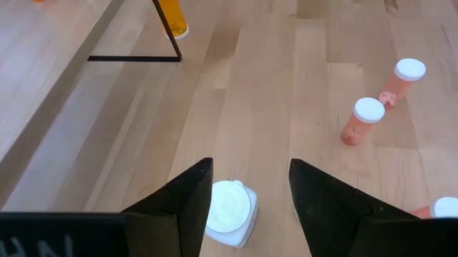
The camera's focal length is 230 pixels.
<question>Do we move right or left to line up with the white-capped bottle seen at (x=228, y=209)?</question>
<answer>Left</answer>
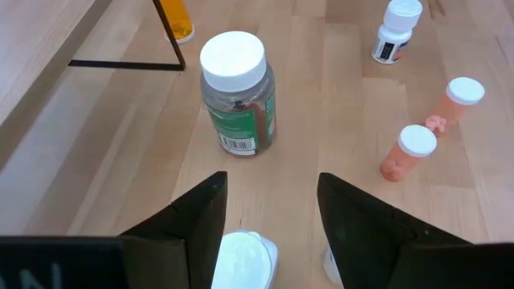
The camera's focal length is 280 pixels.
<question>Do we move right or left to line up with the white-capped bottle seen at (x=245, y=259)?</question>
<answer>Left</answer>
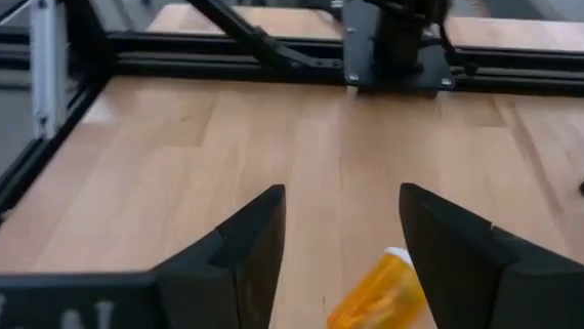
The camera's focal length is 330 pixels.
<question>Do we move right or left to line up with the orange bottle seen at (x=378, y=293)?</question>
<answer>Right</answer>
